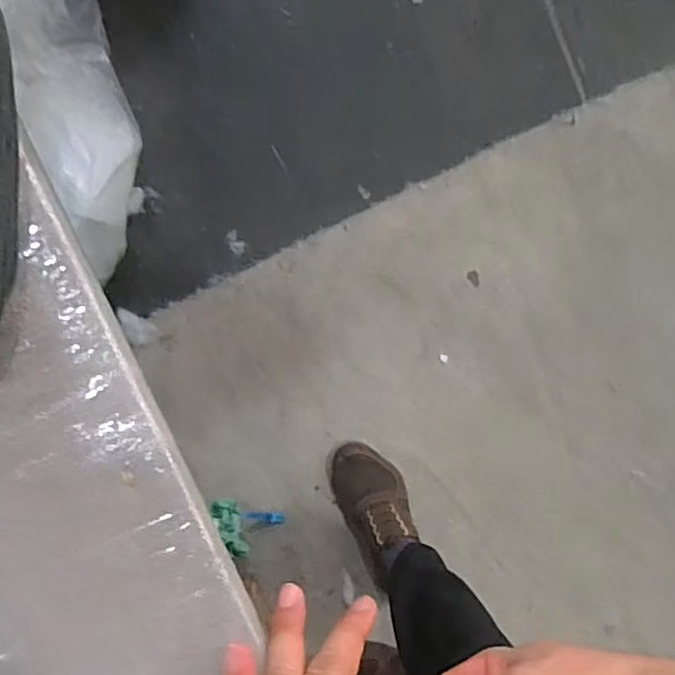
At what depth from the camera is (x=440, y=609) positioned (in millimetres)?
823

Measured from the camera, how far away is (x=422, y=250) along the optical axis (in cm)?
108.2

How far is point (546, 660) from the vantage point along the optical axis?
1.077 feet

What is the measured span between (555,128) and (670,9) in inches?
10.12

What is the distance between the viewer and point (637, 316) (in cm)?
109.4

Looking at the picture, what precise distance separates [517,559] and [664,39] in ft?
2.89

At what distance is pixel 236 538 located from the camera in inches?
35.68

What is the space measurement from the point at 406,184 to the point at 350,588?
2.228ft

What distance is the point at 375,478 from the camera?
1.03 metres

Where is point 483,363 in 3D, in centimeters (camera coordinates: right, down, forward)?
(24.4, 4.6, 108.6)

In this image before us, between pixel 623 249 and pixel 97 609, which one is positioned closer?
pixel 97 609

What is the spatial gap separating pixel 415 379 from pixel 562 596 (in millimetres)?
452

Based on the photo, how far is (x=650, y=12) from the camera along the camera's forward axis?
1099 mm

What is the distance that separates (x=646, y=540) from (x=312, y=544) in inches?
22.80

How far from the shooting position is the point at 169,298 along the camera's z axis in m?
1.05

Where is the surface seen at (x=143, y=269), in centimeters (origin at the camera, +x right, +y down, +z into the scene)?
(-30.3, -10.2, 103.3)

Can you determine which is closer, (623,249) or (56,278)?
(56,278)

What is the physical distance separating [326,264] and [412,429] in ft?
1.01

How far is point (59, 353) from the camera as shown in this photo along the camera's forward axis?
0.31 metres

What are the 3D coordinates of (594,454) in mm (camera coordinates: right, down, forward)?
(439, 202, 1088)
